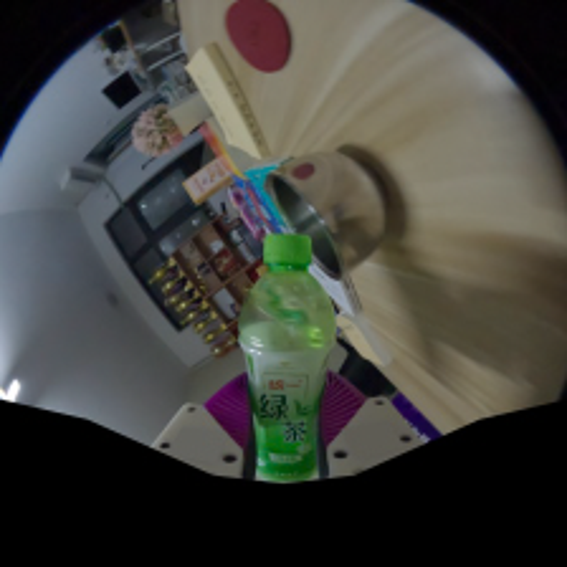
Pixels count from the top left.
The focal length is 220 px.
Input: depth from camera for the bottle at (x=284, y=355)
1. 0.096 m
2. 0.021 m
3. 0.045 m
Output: 1.
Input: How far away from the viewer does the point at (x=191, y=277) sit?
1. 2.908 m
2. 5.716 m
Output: 1.
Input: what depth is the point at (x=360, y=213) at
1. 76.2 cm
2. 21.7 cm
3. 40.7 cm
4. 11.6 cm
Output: 4.
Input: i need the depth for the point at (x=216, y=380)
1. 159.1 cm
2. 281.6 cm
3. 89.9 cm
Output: 2.
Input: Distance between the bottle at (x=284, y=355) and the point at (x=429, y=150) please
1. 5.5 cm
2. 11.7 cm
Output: 2.
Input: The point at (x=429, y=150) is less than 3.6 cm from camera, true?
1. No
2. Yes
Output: 1.
